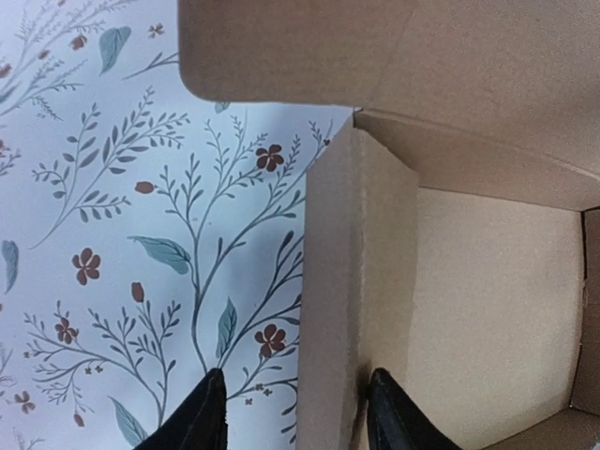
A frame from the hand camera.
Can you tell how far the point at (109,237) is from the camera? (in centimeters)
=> The point at (109,237) sits about 13.4 cm away.
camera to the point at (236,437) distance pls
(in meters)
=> Its depth is about 0.135 m.
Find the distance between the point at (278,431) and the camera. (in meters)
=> Close to 0.139 m.
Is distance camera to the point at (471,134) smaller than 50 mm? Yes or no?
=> No
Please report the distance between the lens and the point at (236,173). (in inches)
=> 5.9 in, roughly.
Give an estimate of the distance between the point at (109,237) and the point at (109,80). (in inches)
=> ~3.3 in
